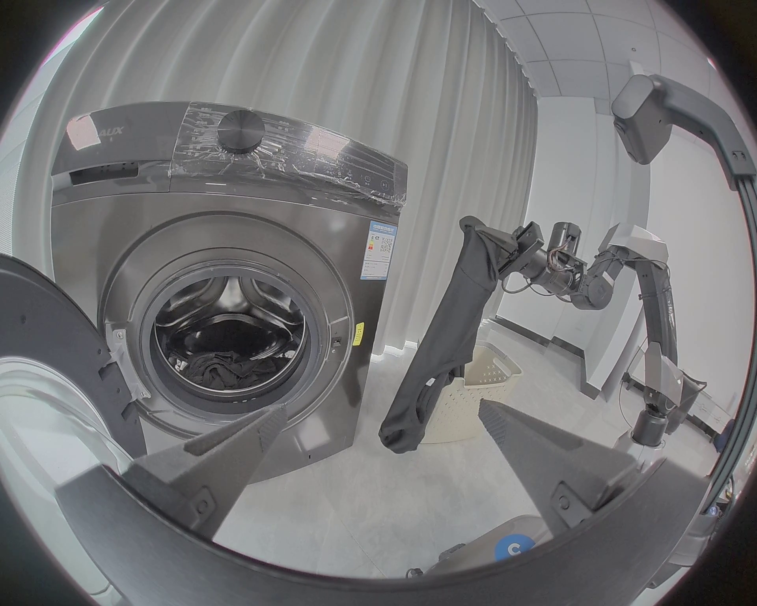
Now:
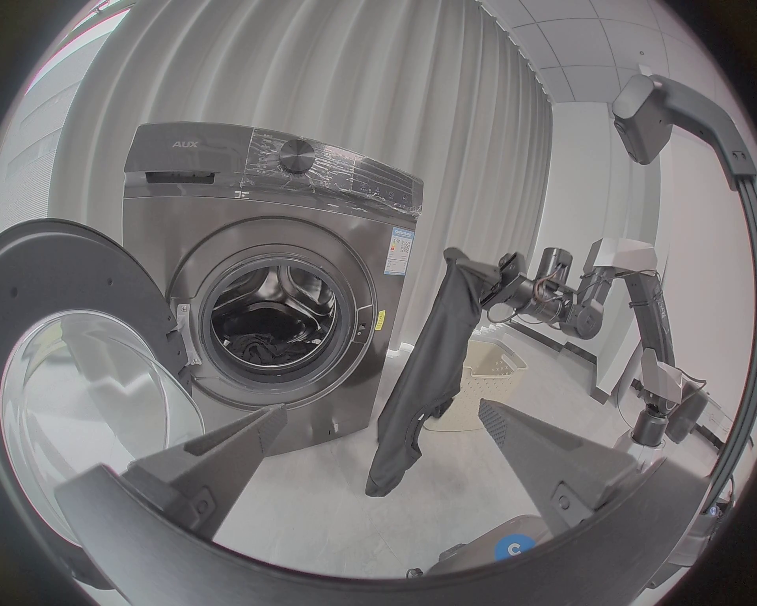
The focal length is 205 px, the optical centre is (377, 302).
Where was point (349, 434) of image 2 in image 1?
[333, 454]
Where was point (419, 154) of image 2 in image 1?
[401, 143]
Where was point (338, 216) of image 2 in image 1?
[301, 209]
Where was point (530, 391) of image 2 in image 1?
[521, 391]
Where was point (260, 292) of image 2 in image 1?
[222, 302]
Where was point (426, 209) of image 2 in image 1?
[409, 203]
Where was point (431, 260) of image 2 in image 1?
[414, 262]
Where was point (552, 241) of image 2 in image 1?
hidden
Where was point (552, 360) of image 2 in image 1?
[539, 356]
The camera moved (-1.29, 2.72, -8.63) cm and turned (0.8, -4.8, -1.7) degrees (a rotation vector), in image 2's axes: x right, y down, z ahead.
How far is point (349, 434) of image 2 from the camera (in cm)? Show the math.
Match in image 1: (333, 454)
Lens distortion: too large to triangulate
Depth ≈ 65.5 cm
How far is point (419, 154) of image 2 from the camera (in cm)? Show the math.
Match in image 1: (401, 143)
Lens distortion: too large to triangulate
Depth ≈ 87.1 cm
